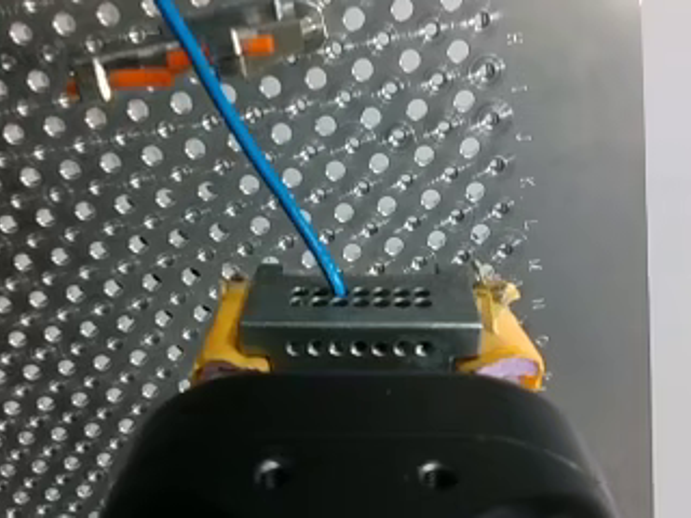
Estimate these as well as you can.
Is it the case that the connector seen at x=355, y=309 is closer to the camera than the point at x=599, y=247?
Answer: yep
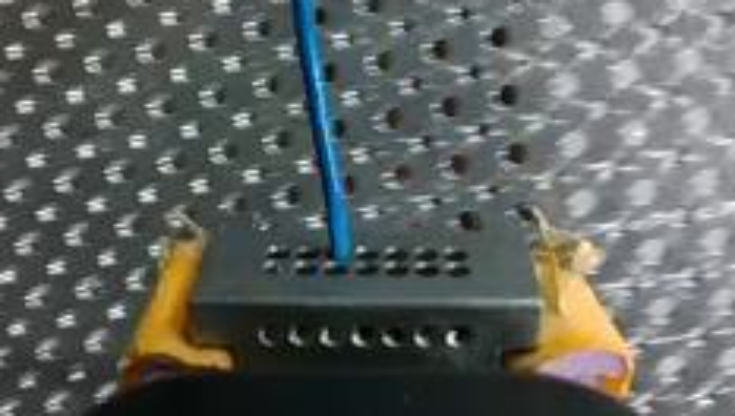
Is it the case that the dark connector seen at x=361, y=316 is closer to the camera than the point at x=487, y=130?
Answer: yep
